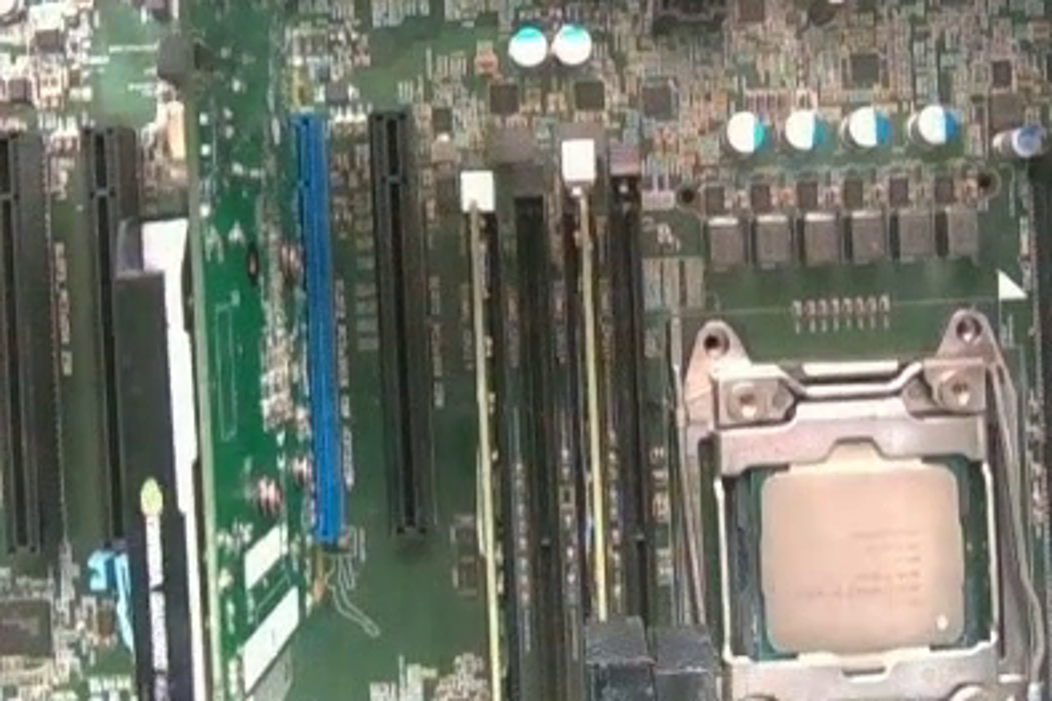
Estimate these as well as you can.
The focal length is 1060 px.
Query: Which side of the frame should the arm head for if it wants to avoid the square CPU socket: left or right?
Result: left
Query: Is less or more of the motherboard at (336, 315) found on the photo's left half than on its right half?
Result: more
